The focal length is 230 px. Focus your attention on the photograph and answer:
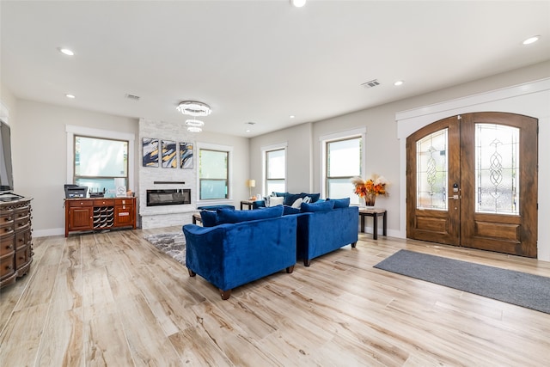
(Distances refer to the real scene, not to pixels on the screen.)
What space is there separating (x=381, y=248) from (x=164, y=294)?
11.5 feet

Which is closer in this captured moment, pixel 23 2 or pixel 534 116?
pixel 23 2

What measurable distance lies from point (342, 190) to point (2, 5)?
6.21 meters

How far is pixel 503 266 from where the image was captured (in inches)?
124

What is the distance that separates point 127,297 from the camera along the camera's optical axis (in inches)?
93.0

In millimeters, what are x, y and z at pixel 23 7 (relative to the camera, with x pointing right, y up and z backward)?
(-2479, 1737, -2227)

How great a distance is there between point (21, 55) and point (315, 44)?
3.95 metres

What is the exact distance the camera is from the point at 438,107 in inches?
170

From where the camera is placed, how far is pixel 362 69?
3484 mm

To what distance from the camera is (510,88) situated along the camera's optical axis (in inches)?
142

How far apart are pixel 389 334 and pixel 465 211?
11.1 feet

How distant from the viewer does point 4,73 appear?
11.8ft

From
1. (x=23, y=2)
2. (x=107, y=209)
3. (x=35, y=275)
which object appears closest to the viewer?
(x=23, y=2)

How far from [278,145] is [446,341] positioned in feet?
21.0

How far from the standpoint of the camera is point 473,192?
12.9ft

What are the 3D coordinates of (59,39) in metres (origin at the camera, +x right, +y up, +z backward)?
(-2.60, 1.73, -2.73)

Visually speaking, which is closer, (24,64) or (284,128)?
(24,64)

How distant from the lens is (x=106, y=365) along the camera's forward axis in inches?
58.1

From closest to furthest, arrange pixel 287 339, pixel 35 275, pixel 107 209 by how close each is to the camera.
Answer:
1. pixel 287 339
2. pixel 35 275
3. pixel 107 209

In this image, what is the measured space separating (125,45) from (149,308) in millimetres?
3086

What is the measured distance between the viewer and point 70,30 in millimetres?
2559

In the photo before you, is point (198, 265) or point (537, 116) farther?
point (537, 116)

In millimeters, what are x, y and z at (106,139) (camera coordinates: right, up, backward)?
(-4375, 1141, -5879)
